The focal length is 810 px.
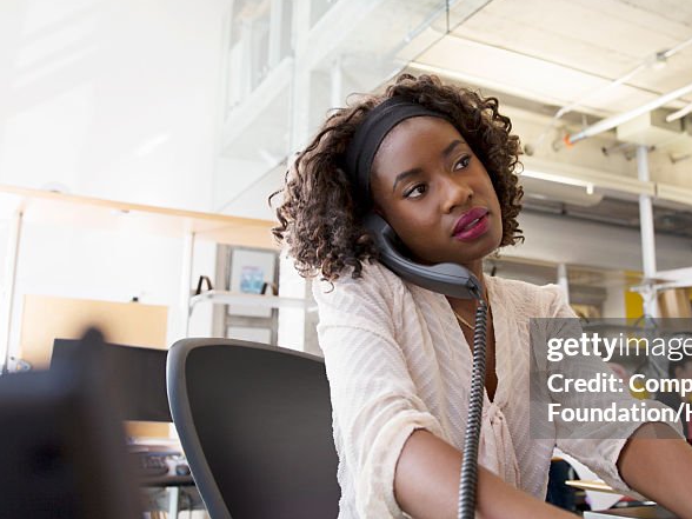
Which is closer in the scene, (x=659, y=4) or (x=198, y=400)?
(x=198, y=400)

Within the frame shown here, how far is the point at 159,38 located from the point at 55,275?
2.16 meters

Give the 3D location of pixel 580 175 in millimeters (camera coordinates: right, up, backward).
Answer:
(2079, 740, -6972)

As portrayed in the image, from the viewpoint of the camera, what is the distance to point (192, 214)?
4.46 meters

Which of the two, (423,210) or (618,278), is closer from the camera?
(423,210)

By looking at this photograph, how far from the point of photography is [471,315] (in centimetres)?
106

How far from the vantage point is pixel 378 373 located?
824mm

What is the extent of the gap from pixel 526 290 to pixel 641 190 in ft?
22.1

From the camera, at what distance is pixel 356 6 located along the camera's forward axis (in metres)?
4.07

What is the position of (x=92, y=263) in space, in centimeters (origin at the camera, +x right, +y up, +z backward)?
(-185, -2, -609)

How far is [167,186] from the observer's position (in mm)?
6531

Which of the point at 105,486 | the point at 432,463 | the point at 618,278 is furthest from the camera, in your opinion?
the point at 618,278

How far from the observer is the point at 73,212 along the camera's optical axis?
14.5 ft

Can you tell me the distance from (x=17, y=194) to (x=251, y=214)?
2338 millimetres

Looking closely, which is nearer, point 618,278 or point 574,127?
point 574,127

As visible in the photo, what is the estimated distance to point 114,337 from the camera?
29 cm

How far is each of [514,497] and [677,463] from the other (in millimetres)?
348

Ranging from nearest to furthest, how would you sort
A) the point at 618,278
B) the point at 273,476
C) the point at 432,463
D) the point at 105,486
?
the point at 105,486 → the point at 432,463 → the point at 273,476 → the point at 618,278

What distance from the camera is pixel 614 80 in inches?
254

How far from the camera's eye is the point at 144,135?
6.50m

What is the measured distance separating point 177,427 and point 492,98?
68cm

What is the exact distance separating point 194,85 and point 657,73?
3803 mm

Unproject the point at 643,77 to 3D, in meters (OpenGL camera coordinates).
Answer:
(2.44, 1.50, -6.40)
